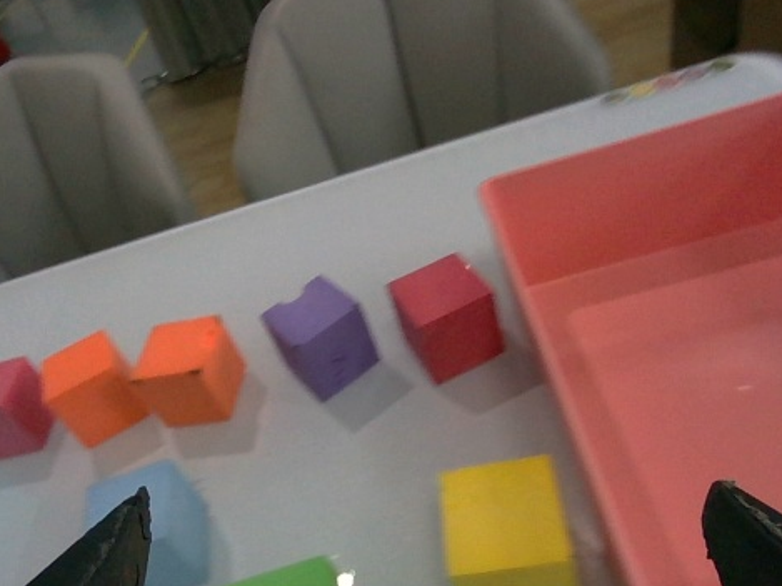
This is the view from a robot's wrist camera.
required lateral move for the blue block seen at column 179, row 565: left
the blue block seen at column 179, row 565 depth along approach from the jaw tips: 22 cm
